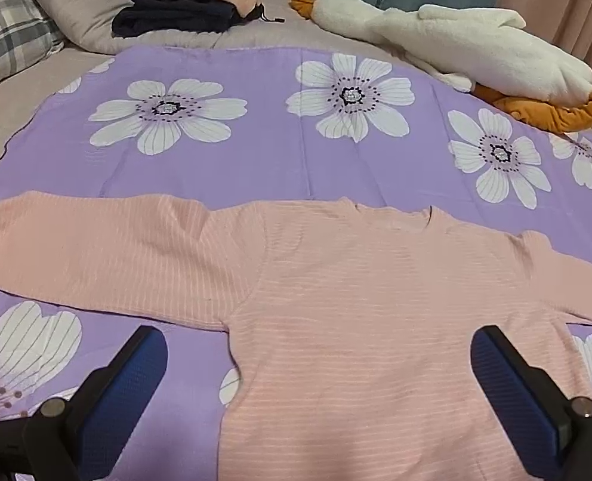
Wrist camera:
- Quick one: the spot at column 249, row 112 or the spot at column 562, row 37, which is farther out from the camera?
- the spot at column 562, row 37
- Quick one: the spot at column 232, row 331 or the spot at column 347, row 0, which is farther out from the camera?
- the spot at column 347, row 0
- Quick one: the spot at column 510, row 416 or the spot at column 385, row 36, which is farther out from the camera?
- the spot at column 385, row 36
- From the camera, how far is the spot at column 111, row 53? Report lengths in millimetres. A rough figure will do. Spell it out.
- six hundred thirty-one millimetres
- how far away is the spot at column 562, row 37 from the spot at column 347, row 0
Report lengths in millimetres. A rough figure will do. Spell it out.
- one thousand seventy-one millimetres
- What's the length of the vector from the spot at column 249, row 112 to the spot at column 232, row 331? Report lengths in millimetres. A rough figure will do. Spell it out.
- three hundred ninety-five millimetres
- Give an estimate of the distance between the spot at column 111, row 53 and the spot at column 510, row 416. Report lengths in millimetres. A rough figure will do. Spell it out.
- eight hundred thirty-eight millimetres
